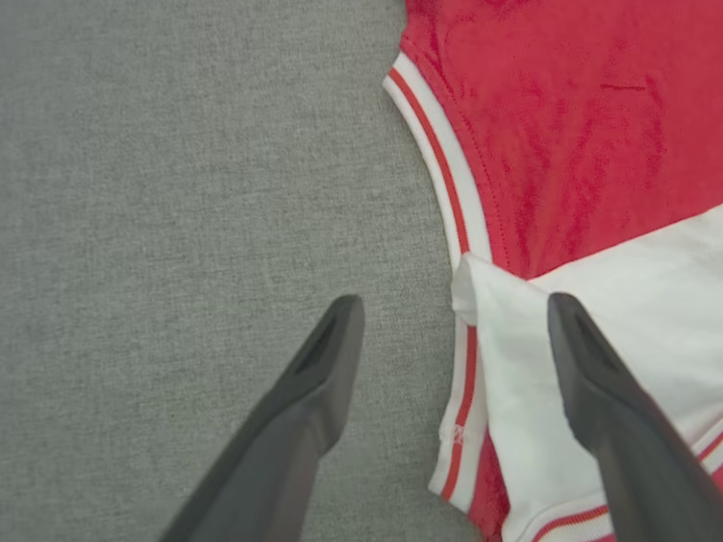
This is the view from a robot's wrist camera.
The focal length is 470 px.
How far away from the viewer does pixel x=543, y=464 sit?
0.15m
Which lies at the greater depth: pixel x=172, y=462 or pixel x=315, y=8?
pixel x=315, y=8
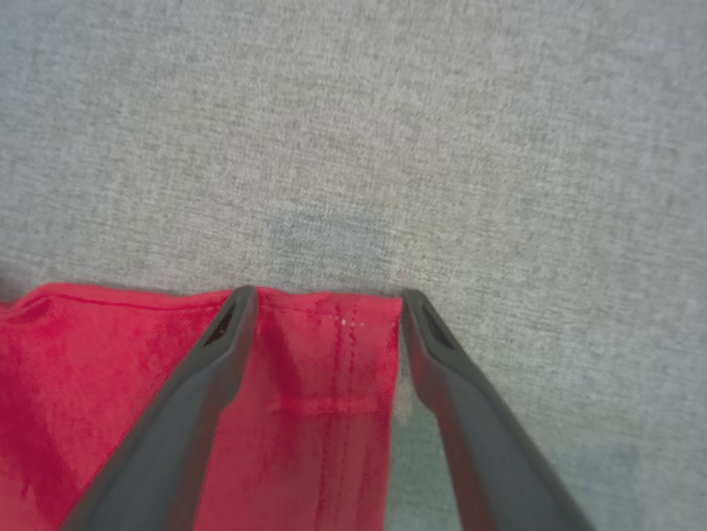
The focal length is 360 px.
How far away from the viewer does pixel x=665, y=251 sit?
0.11m
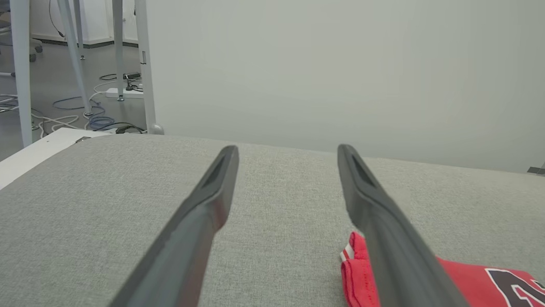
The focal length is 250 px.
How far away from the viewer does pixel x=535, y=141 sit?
0.68m
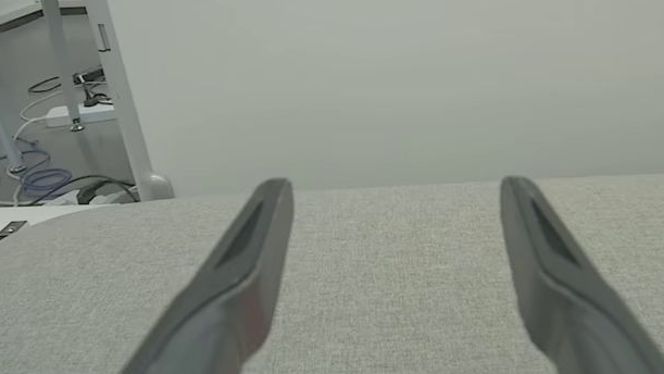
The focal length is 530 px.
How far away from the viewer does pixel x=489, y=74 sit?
0.63m
